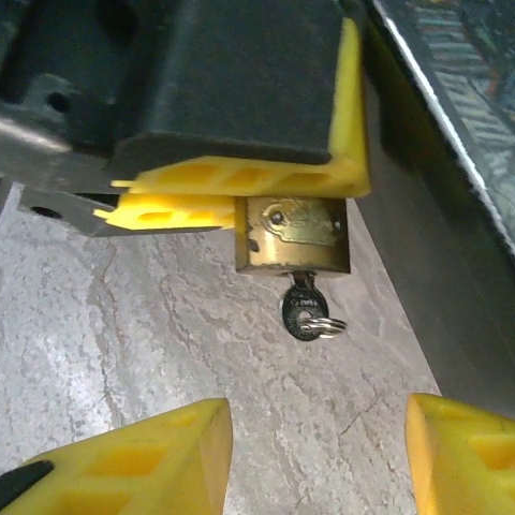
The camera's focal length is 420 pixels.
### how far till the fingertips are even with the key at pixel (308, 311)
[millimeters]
8 mm

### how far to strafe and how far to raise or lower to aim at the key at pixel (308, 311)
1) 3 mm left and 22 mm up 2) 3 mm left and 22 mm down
1

